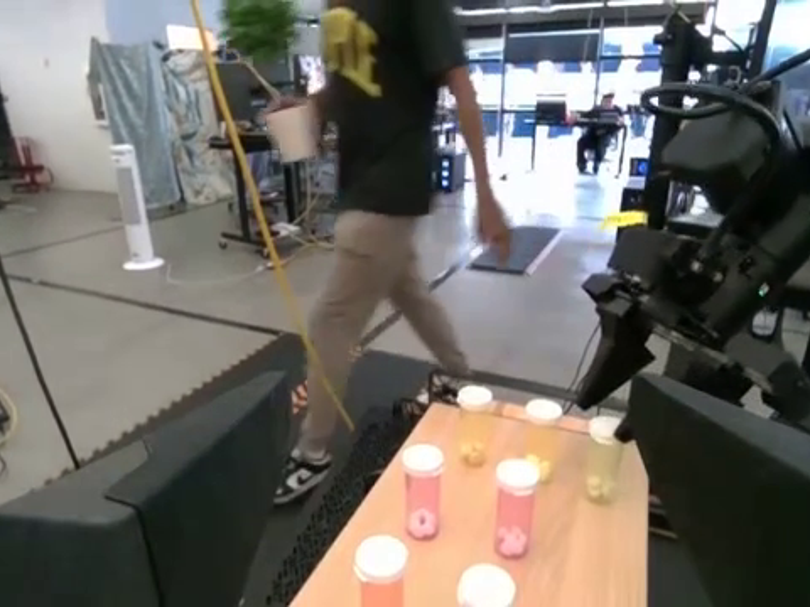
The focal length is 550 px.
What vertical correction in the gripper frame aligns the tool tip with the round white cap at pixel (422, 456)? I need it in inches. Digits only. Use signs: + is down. 6.1
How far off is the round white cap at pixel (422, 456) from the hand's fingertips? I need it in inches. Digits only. 10.1
